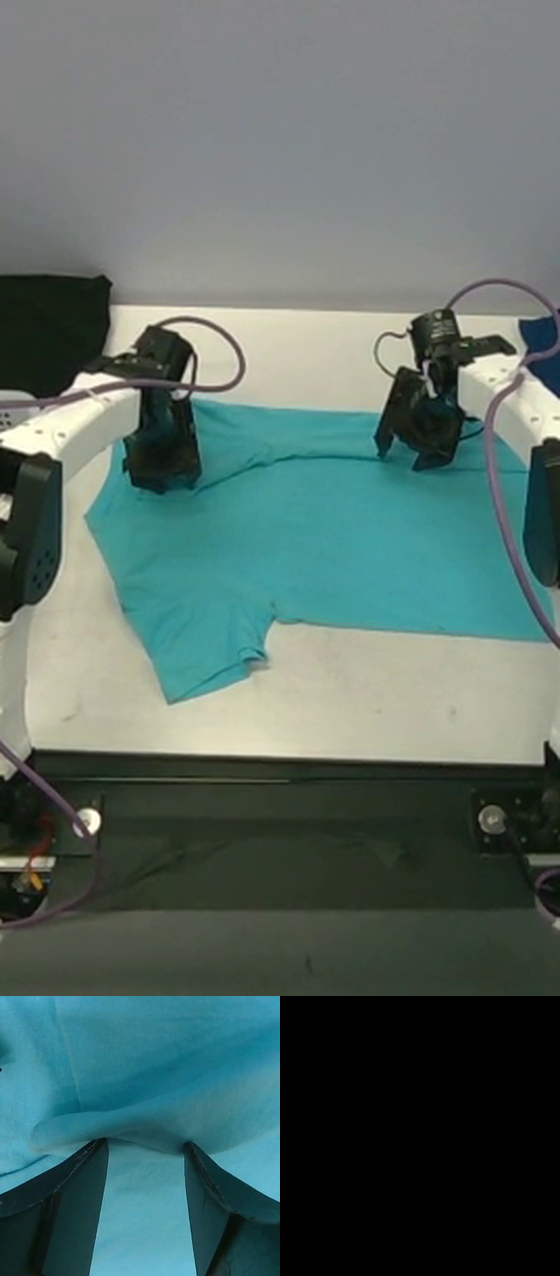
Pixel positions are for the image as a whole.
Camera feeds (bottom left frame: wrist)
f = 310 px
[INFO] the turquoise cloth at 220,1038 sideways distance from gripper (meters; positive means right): +0.032
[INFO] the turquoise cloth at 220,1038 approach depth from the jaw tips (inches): 1.1
